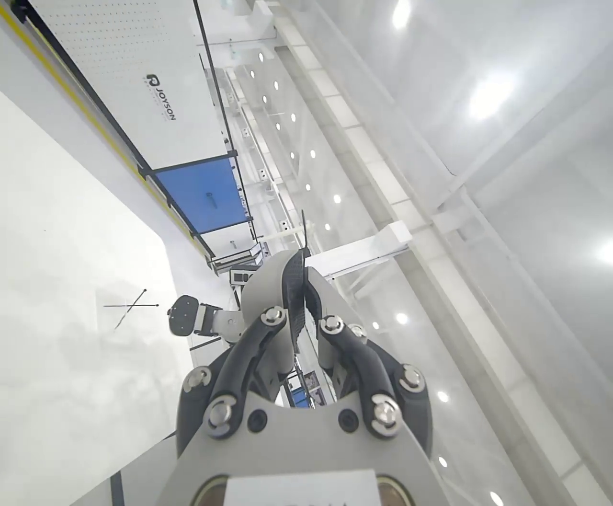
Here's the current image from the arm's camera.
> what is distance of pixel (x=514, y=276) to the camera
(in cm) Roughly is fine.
245 centimeters
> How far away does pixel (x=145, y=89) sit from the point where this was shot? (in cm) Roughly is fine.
182 centimeters
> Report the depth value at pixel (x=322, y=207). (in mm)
5111 millimeters
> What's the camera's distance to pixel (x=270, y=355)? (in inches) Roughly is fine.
3 inches
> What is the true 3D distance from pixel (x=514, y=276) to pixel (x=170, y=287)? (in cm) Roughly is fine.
335 centimeters
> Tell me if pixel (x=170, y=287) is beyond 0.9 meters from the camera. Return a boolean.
false
